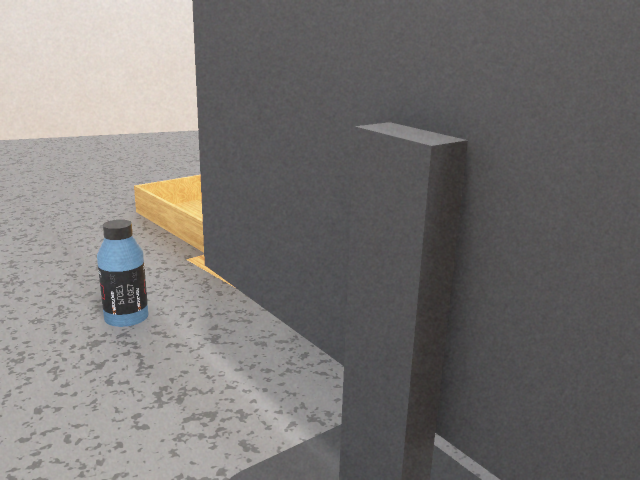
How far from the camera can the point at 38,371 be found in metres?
0.594

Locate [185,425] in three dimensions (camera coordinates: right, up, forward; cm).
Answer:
(-11.5, -15.9, 52.4)

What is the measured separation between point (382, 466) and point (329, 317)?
0.347 ft

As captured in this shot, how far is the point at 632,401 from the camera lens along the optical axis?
0.253m

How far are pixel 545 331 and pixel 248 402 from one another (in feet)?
1.115

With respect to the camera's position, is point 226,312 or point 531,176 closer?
point 531,176

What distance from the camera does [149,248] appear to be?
0.897 meters

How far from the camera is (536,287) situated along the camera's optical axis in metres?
0.280

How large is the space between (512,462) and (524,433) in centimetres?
2.1

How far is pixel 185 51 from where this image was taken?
12.242 feet

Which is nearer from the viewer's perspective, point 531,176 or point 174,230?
point 531,176

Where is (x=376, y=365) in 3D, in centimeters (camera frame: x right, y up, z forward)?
(3.2, -7.1, 34.6)

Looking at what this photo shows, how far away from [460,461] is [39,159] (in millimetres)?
1213

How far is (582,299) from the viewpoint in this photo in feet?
0.861

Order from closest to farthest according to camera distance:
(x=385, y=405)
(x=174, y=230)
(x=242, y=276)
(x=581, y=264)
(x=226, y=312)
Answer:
(x=581, y=264) < (x=385, y=405) < (x=242, y=276) < (x=226, y=312) < (x=174, y=230)

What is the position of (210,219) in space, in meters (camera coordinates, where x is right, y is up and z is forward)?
(-0.098, 0.018, 0.546)

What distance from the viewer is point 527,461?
305mm

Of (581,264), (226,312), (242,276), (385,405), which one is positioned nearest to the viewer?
(581,264)

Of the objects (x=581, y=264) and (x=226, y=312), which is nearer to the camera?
(x=581, y=264)

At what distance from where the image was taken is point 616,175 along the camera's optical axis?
240 millimetres

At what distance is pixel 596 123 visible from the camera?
242 mm

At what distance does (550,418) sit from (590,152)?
0.127 meters

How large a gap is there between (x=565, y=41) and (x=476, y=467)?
354 mm
